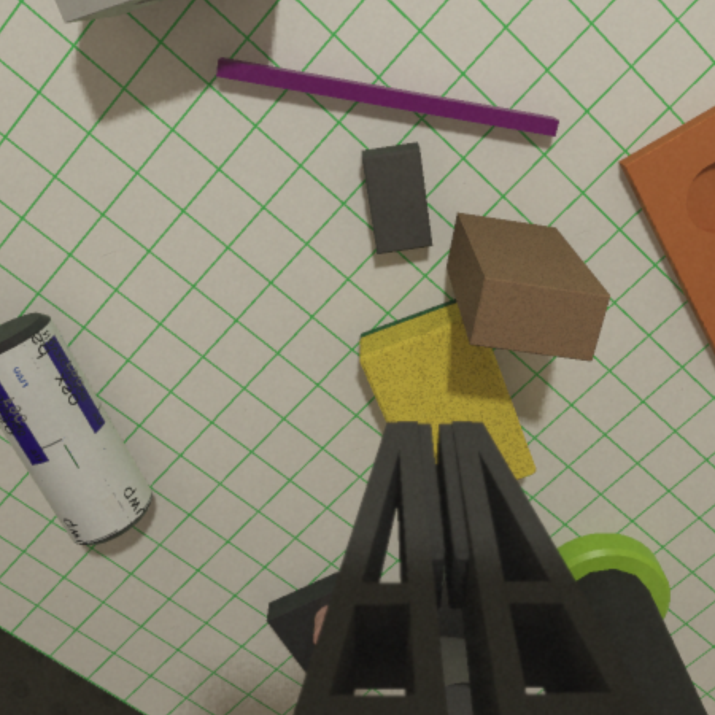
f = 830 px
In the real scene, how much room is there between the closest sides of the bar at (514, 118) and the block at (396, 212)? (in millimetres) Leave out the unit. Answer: 17
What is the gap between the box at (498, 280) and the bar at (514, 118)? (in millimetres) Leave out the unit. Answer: 51
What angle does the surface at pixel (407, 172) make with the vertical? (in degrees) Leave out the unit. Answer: 90
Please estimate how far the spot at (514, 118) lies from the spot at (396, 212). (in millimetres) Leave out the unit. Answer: 79
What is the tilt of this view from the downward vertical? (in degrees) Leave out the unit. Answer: 25
